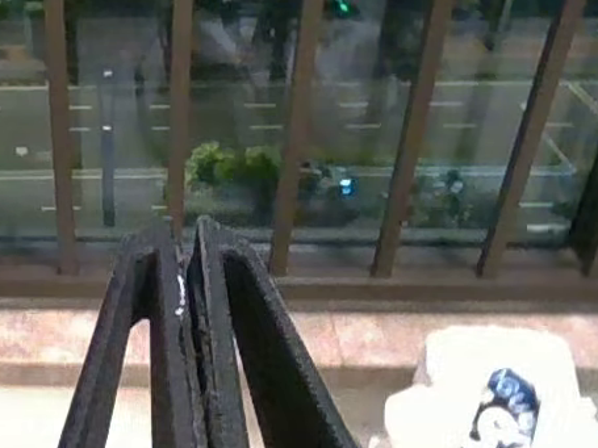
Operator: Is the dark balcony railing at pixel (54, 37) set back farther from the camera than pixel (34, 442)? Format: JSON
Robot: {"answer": false}
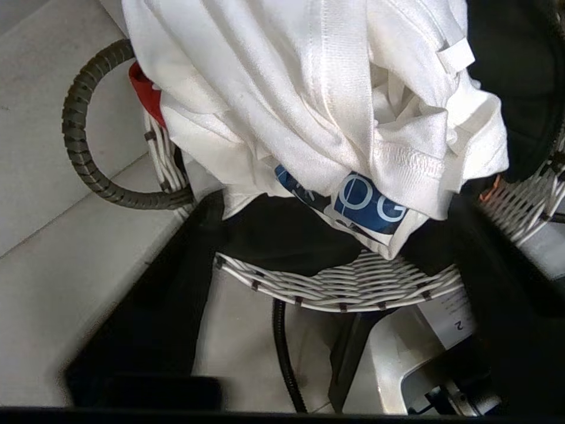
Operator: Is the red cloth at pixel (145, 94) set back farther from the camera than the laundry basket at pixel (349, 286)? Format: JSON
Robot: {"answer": false}
